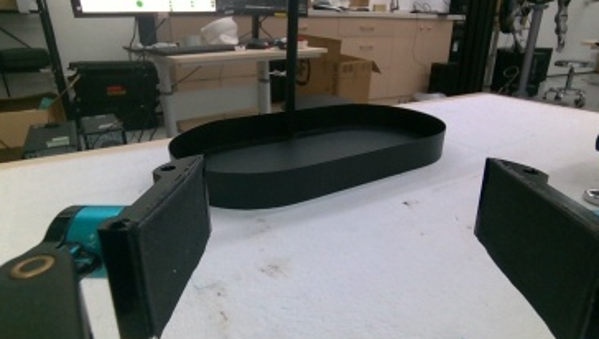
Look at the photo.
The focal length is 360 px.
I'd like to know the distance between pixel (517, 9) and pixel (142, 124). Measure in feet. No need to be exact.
~11 feet
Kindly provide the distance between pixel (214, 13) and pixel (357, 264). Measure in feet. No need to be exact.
~6 feet
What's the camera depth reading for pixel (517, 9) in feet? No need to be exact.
~10 feet
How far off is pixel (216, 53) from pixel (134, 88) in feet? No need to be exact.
~4 feet
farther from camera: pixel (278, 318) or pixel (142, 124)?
pixel (142, 124)
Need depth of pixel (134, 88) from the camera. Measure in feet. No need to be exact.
~8 feet
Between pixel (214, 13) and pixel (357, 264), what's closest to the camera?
pixel (357, 264)
